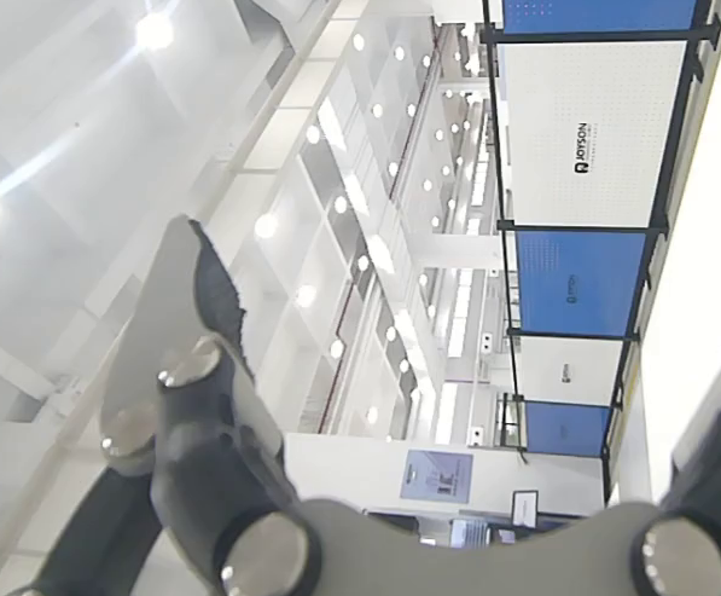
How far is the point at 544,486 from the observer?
17.659 feet

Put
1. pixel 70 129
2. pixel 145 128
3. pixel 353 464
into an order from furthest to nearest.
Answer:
pixel 353 464 > pixel 145 128 > pixel 70 129

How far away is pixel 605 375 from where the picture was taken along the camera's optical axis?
4467mm

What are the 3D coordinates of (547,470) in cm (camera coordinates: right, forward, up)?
(191.1, 541.2, -166.7)

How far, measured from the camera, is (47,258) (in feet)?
14.065

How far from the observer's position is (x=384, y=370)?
23.414 ft

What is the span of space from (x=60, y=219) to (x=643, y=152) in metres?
3.883

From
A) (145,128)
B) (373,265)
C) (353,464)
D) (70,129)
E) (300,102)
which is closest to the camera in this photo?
(70,129)

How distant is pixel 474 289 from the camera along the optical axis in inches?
270.36

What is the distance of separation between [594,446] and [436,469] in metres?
1.596

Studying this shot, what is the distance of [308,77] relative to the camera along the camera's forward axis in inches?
205.66

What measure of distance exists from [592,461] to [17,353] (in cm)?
476.5

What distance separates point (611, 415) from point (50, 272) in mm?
4571

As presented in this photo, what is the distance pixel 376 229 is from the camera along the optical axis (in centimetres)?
635.9

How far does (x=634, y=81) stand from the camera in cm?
238.4

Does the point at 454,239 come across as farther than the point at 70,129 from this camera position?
Yes

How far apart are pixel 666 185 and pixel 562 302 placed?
4.192 feet

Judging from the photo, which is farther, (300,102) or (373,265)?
(373,265)

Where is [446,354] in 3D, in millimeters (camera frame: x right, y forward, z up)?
(1183, 6919, -664)

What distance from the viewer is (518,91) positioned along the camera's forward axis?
264.7cm

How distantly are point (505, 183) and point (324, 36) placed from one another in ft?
10.621

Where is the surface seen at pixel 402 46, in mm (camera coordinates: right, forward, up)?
(571, 6373, 3109)
